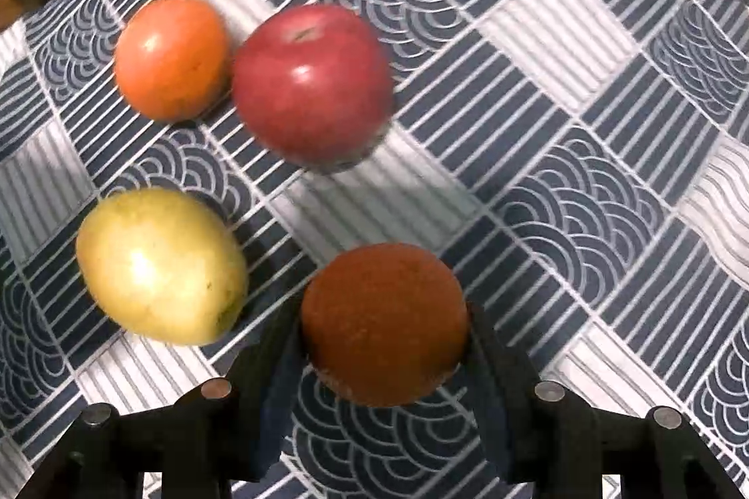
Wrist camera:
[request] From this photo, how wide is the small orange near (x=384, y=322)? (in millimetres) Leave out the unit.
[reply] 43
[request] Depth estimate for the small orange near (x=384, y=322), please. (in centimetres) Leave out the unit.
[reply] 9.7
